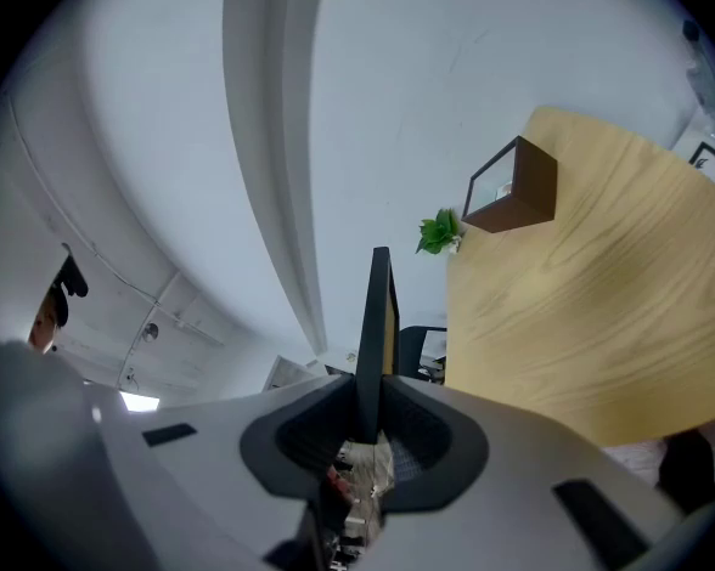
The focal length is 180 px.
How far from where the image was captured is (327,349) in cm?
303.8

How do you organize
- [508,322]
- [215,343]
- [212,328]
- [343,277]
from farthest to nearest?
[215,343] → [212,328] → [343,277] → [508,322]

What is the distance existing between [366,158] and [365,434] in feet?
2.154

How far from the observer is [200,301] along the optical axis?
7.474 feet

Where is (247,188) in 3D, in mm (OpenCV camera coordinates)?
(-388, -336, 550)

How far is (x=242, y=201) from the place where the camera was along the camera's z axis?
23.53 inches

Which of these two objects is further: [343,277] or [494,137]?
[343,277]

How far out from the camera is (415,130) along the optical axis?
407 millimetres

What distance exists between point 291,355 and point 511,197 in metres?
3.726

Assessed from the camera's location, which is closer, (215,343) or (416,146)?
(416,146)

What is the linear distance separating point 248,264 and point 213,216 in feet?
1.107

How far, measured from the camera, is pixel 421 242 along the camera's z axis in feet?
2.298

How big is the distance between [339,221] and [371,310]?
2.359 feet

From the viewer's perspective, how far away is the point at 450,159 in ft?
1.437

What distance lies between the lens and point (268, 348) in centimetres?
326.9

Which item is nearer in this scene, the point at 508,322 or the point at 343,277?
the point at 508,322

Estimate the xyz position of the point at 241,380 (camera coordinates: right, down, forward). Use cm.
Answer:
(-220.8, 178.6, 293.9)

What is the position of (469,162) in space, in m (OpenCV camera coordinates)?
(0.324, -0.364, 0.420)

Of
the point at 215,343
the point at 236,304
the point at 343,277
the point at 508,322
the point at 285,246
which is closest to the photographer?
the point at 508,322

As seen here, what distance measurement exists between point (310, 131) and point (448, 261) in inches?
27.66

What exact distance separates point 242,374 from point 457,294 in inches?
152.83

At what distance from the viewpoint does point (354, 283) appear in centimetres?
113.4

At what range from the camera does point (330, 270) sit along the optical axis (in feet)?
3.608
